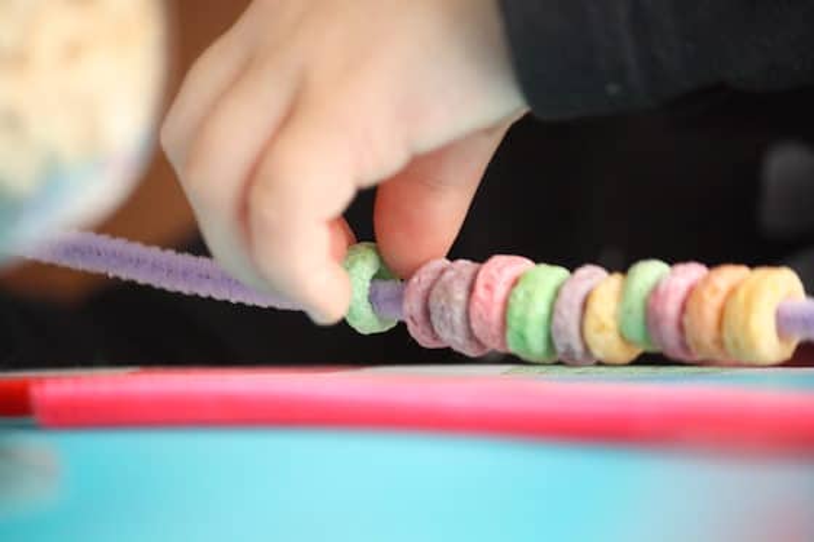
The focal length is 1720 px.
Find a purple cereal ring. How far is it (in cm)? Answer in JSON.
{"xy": [574, 316], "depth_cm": 23.9}
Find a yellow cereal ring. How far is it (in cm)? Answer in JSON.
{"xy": [760, 316], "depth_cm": 22.9}
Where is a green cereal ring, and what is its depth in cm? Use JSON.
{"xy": [534, 313], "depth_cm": 24.1}
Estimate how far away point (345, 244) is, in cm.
25.6
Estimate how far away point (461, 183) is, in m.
0.274
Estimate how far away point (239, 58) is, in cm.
25.2
